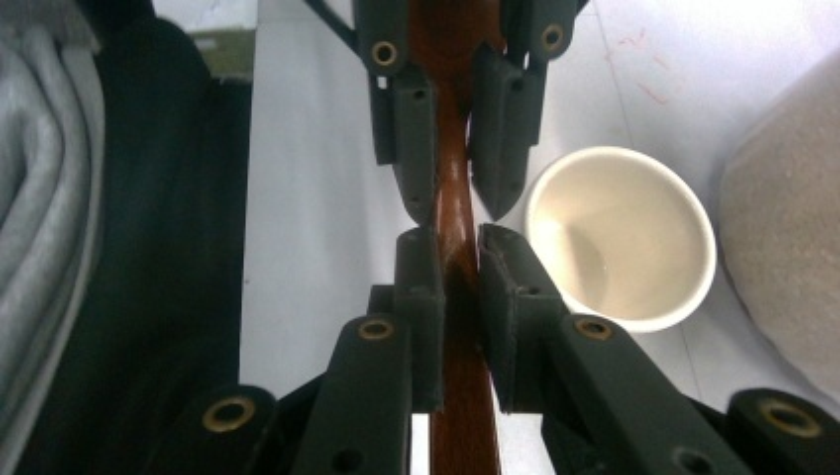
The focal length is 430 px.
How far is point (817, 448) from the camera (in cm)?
4.9
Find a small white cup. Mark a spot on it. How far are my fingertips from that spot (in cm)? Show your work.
Where the fingertips would meet: at (453, 262), depth ≈ 11.2 cm
Small white cup: at (619, 234), depth ≈ 18.0 cm
Ahead = object depth − fingertip depth = 18.0 − 11.2 = 6.8 cm
Right of the fingertips ≈ 7.5 cm
Down from the fingertips ≈ -0.8 cm
Straight-line distance = √(ahead² + right² + down²) = √(6.8² + 7.5² + (-0.8)²) = 10.2 cm
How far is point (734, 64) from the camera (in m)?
0.251
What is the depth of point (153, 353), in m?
0.250
